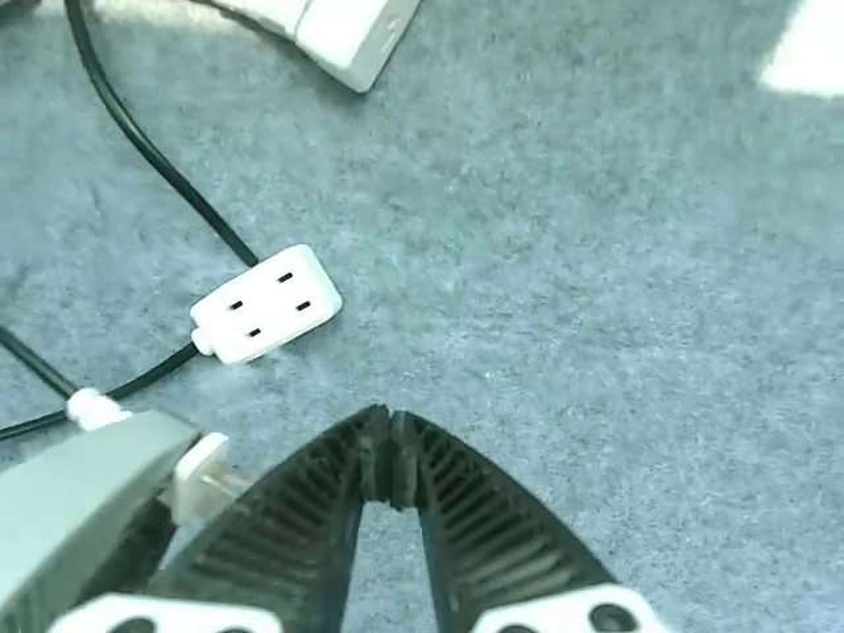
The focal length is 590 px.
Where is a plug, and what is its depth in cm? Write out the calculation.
Pixel: (282, 297)
Opposite edges: (195, 345), (326, 274)
Span in pixels = √((326 - 195)² + (345 - 274)²) = 149 px
Actual span ≈ 5.8 cm
Distance from the camera = focal length · actual span / span in pixels = 590 · 5.8 / 149 = 23.0 cm
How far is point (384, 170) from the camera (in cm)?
22.6
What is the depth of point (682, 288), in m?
0.23
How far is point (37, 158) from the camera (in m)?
0.23
